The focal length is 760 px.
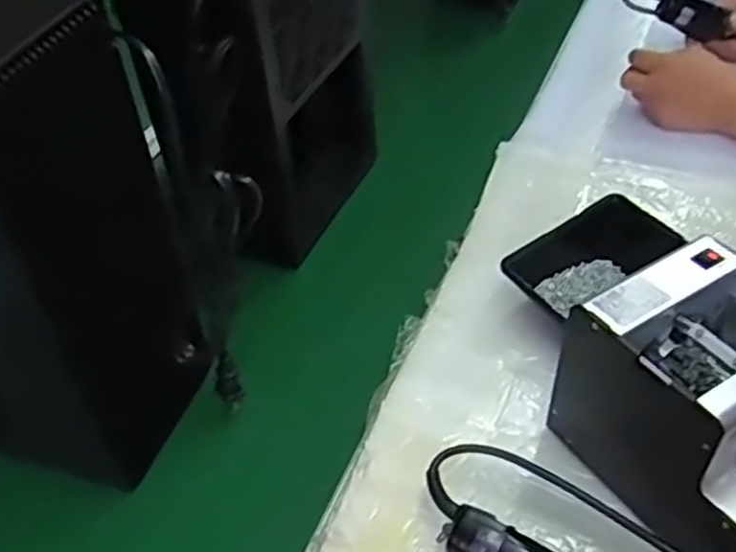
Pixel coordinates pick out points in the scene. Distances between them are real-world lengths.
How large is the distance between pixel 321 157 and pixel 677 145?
1.299ft

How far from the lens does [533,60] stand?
143.9cm

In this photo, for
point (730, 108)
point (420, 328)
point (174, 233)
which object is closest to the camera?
point (174, 233)

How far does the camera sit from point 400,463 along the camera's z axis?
22.73 inches

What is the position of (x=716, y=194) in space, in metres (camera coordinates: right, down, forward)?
(0.359, -0.084, 0.792)

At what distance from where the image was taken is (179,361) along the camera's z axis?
0.59m

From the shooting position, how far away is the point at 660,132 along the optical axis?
34.10 inches

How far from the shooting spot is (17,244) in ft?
1.45

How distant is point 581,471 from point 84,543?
505mm

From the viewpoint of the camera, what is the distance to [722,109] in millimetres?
842

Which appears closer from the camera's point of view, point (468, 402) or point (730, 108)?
point (468, 402)

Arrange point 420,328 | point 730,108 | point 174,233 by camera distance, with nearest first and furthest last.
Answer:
point 174,233 → point 420,328 → point 730,108

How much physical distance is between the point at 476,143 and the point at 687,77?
471 mm

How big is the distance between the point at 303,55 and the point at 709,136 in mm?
478

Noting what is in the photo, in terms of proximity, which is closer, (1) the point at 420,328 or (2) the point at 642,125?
(1) the point at 420,328

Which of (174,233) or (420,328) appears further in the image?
(420,328)

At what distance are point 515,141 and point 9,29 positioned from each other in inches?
21.54

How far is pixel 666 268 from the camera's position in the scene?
1.693 ft

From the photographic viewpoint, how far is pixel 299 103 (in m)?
0.70

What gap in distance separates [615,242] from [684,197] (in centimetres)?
14.6

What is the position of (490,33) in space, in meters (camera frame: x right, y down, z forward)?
(0.212, -0.419, 1.346)

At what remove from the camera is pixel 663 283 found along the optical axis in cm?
50.8

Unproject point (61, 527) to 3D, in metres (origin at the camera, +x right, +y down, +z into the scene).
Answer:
(-0.310, 0.255, 0.759)
